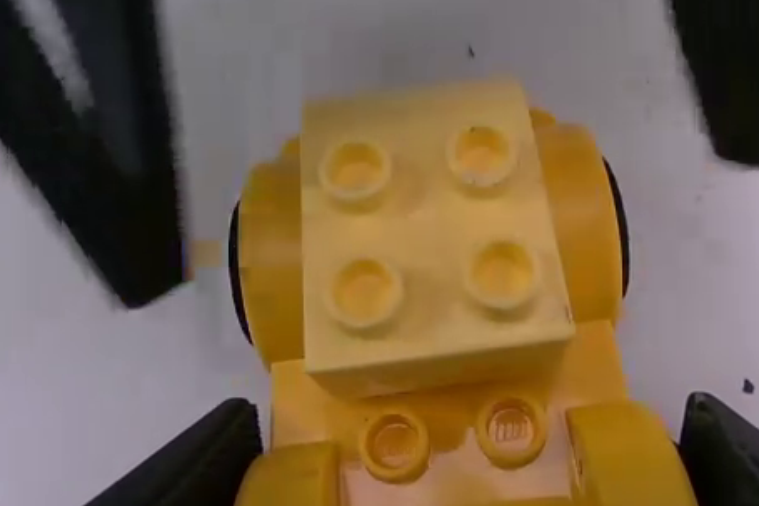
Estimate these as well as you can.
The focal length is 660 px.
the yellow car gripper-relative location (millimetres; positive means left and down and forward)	[4, -28, -5]
